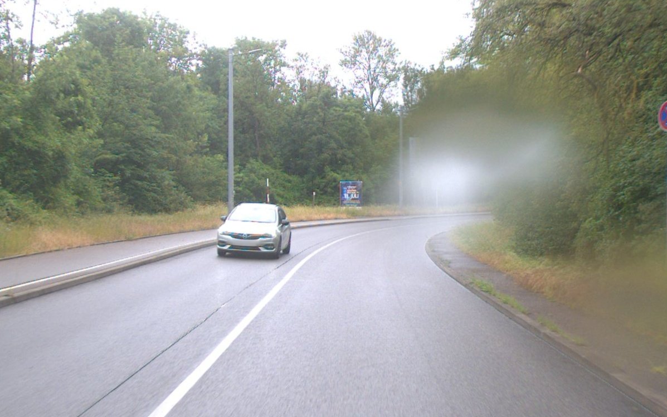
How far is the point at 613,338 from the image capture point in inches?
414

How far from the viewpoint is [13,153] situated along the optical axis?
29.6 m

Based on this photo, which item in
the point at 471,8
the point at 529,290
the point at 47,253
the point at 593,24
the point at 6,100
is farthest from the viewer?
the point at 6,100

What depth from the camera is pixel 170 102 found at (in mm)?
52062

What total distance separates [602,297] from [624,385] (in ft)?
19.1

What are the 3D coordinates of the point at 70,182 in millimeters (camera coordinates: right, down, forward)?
(-8917, -839, 31137)

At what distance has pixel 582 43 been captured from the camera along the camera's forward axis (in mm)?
14023

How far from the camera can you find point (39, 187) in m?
30.2

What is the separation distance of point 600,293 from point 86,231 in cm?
1810

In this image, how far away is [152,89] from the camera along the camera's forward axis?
51.5 m

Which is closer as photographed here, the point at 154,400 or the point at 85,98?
the point at 154,400

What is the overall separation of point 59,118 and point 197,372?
83.8ft

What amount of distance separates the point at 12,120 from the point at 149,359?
22.1 m

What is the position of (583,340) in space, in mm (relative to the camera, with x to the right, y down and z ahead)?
(2898, 1464, 10300)

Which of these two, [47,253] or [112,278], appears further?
[47,253]

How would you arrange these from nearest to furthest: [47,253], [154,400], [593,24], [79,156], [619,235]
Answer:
[154,400]
[593,24]
[619,235]
[47,253]
[79,156]

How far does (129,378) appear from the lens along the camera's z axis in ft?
27.0

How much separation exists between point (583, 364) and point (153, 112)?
1432 inches

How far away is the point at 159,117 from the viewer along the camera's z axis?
167ft

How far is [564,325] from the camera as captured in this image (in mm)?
11576

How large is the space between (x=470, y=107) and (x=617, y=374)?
1888cm

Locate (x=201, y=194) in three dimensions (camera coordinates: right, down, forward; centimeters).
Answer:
(-759, -77, 5235)

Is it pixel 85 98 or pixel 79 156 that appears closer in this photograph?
pixel 85 98
